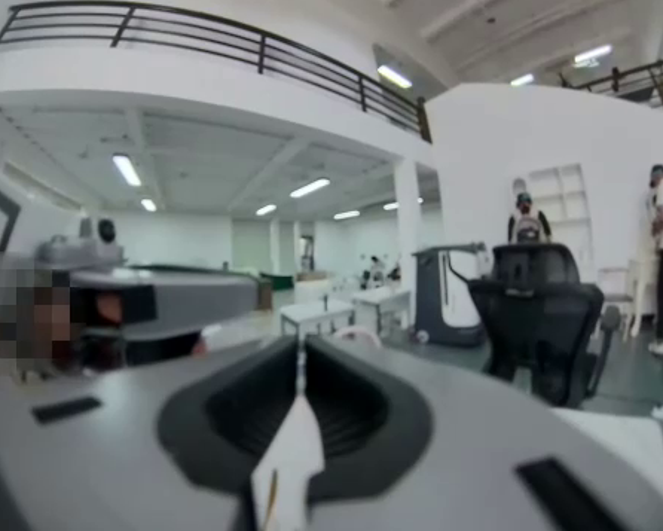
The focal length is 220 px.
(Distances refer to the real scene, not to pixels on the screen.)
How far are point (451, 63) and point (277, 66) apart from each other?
5.006 m

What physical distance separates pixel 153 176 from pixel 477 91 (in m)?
5.322

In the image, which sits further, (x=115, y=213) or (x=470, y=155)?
(x=115, y=213)

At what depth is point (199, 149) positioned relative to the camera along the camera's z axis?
2.472 metres

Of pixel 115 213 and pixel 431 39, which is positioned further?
pixel 115 213

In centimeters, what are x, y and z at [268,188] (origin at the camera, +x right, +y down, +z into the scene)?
(-129.3, -158.5, 430.0)

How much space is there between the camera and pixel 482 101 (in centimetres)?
242.4

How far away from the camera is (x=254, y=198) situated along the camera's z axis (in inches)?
191.95

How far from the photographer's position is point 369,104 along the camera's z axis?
2679 mm

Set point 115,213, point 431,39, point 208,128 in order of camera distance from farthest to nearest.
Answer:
point 115,213, point 431,39, point 208,128

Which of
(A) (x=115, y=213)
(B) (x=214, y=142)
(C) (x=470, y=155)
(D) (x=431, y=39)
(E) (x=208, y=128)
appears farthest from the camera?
(A) (x=115, y=213)

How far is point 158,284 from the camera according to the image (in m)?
0.090

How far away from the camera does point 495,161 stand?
8.151 feet

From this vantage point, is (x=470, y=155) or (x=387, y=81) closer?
(x=470, y=155)

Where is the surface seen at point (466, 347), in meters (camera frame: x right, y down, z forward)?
(1.374, 0.862, 2.160)

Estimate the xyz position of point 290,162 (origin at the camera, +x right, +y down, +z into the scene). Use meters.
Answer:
(-0.634, -1.634, 3.285)

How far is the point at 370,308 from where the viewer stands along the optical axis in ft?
9.156

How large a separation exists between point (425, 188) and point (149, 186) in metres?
5.490

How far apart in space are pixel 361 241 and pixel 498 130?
4686 millimetres

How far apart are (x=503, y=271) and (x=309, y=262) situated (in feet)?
19.947

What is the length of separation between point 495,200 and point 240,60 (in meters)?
3.512

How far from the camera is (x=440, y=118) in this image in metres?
2.975

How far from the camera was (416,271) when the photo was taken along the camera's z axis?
252.3cm
